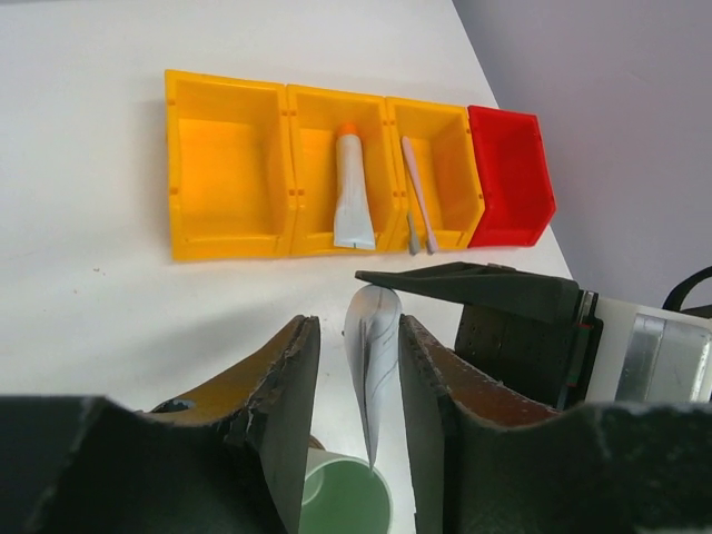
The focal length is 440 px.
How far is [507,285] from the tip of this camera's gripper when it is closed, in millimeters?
104

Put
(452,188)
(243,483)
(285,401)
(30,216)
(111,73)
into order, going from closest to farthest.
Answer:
(243,483) → (285,401) → (30,216) → (111,73) → (452,188)

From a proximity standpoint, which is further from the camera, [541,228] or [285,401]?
[541,228]

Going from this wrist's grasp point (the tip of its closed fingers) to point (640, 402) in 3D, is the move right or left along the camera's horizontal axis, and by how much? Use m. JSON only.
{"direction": "right", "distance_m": 0.103}

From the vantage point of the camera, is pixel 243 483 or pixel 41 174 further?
pixel 41 174

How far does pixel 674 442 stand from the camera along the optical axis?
0.031 metres

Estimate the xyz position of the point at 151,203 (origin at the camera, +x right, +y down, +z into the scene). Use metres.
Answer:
(-0.218, -0.073, 0.463)

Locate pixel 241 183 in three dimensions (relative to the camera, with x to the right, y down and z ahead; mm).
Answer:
(-132, -102, 502)

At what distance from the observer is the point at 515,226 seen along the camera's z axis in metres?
0.633

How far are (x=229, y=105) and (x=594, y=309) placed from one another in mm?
416

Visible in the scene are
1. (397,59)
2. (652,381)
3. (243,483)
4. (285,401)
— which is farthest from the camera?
(397,59)

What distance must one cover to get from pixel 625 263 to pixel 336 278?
453 mm

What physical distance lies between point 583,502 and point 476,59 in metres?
0.780

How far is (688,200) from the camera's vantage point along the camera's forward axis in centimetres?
56.0

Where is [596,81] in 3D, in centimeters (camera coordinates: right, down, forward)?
(33.5, -26.5, 60.2)

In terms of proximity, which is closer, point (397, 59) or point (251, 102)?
point (251, 102)

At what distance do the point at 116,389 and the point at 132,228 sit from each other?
0.533 feet

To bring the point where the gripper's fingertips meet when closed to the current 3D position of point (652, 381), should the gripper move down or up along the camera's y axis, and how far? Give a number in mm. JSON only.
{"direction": "down", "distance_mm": 21}

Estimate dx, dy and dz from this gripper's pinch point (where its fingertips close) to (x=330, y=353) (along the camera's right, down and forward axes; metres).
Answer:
(-0.030, 0.077, 0.360)

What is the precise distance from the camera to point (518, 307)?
0.214m

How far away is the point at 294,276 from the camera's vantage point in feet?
1.671

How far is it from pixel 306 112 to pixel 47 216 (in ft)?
0.952

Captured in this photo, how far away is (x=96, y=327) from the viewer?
42.1cm

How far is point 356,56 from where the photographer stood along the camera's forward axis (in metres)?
0.607

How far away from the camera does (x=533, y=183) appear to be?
606 millimetres

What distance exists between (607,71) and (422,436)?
0.665 metres

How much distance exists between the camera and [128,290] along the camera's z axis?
438mm
